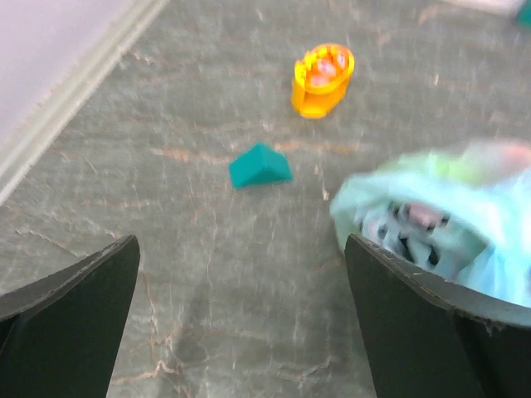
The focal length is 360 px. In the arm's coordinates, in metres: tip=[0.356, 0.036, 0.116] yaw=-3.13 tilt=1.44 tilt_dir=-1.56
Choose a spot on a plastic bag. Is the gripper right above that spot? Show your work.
Plastic bag: pixel (477, 209)
Where the gripper would land: (239, 312)
Offset right in the image ~ 0.100 m
Offset up in the image ~ 0.014 m
Image right, in the arm's axes = (cos(yaw), sin(yaw)) = (cos(-3.13), sin(-3.13)) = (-1.000, -0.012)
Image up, in the arm's axes = (-sin(yaw), cos(yaw)) = (0.012, -1.000)
Move = offset right * image right + offset up * image up = 0.100 * (-1.000, -0.012) + 0.014 * (0.012, -1.000) = (-0.100, -0.015) m
Target = tip + move = (0.356, 0.036) + (-0.100, -0.015) = (0.256, 0.021) m
Length of the move = sqrt((-0.100)**2 + (-0.015)**2) = 0.101 m
Lined up (within 0.02 m)? 0.101 >= 0.02, so no
